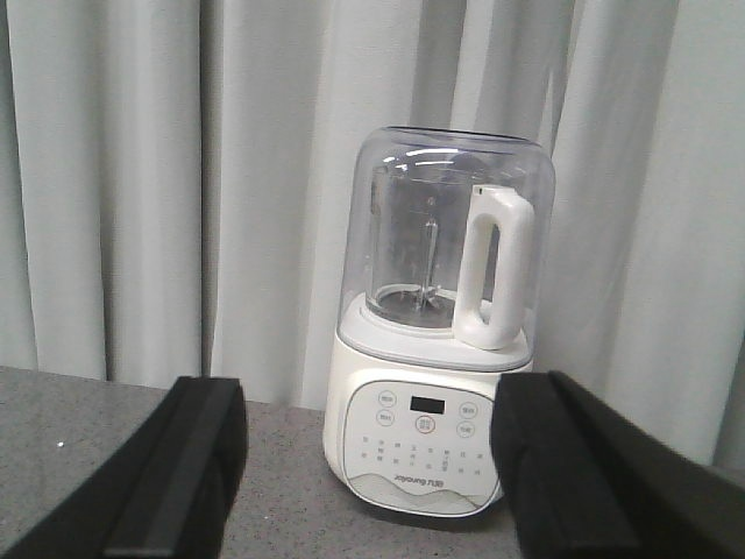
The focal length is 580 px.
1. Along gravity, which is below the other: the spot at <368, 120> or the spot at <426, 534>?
The spot at <426, 534> is lower.
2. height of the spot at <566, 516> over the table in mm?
Its height is 347 millimeters.
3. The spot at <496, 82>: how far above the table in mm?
Its height is 423 millimeters.
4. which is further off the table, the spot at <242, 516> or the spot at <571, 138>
It's the spot at <571, 138>.
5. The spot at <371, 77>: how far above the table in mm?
Its height is 419 millimeters.
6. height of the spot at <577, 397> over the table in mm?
It's 348 millimeters up.
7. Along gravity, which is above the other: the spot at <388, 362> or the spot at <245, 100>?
The spot at <245, 100> is higher.
